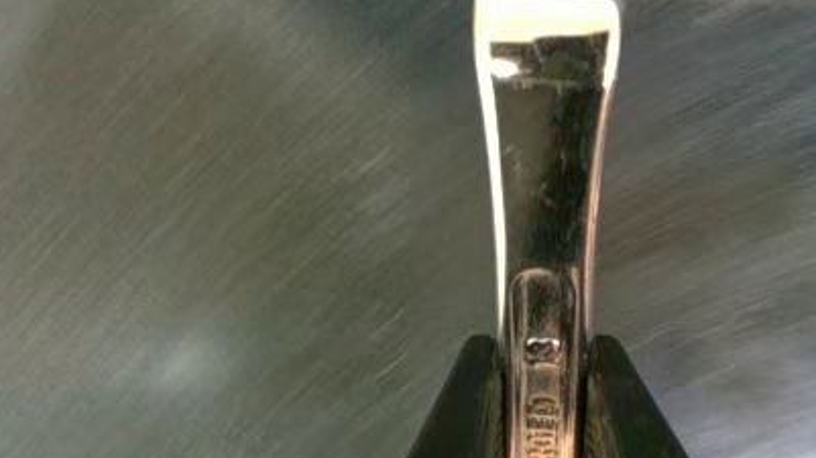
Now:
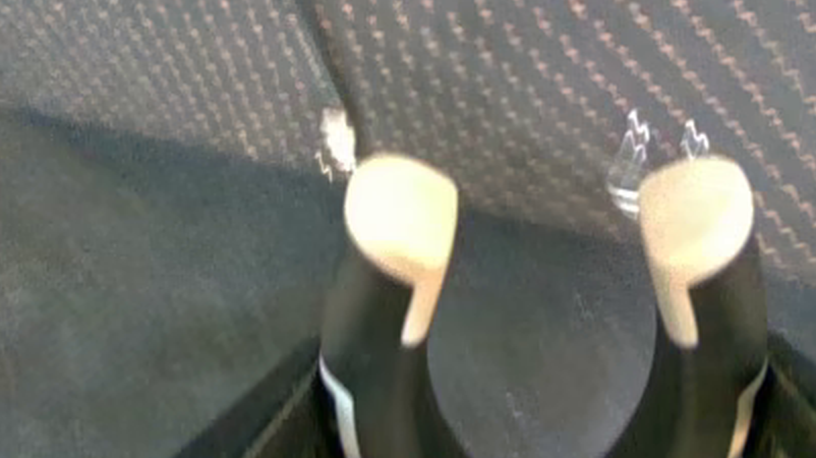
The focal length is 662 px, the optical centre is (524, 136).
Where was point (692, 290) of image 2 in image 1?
moved
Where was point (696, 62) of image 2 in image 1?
out of view
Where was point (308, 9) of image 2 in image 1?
out of view
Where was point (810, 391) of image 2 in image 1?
on the gripper
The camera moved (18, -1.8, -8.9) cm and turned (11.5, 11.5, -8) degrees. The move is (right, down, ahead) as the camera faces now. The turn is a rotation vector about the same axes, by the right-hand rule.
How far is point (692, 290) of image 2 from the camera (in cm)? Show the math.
In image 1: it moved, so can't triangulate
Estimated depth ≈ 8.3 cm
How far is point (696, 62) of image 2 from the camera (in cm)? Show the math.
In image 1: out of view, so can't triangulate
Estimated depth ≈ 27.7 cm
